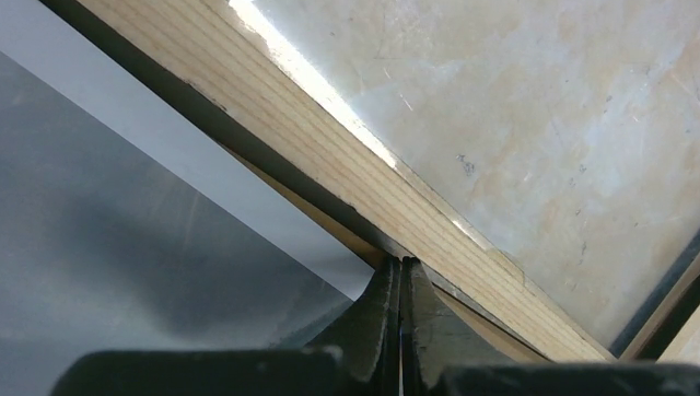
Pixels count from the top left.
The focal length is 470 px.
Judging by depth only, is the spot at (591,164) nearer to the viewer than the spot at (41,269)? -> no
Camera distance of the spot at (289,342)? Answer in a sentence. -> The picture puts the spot at (289,342) at a depth of 5.8in.
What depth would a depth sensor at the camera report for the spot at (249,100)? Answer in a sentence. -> The range from the camera to the spot at (249,100) is 4.7in.
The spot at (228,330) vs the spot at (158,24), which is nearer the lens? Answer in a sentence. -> In the depth comparison of the spot at (228,330) and the spot at (158,24), the closer one is the spot at (158,24).
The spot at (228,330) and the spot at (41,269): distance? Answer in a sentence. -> The Euclidean distance from the spot at (228,330) to the spot at (41,269) measures 1.9in.
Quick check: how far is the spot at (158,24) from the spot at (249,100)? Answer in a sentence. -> distance from the spot at (158,24) to the spot at (249,100) is roughly 1.0in
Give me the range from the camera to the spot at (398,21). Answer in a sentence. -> The spot at (398,21) appears at a camera distance of 5.2in.
